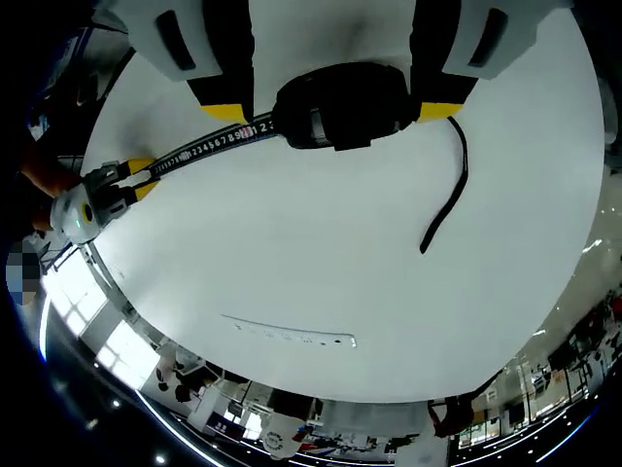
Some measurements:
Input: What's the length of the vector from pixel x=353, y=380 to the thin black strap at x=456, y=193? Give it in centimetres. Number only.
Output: 52.9
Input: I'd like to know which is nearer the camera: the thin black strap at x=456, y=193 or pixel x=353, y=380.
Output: thin black strap at x=456, y=193
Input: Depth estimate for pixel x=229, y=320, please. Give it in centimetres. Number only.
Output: 39.2
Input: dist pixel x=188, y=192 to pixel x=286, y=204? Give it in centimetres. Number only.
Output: 15.5
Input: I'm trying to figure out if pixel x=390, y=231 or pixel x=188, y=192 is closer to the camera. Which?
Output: pixel x=390, y=231
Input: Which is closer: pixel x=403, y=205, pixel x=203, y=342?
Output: pixel x=403, y=205
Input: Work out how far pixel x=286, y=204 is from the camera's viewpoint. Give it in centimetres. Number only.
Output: 21.9
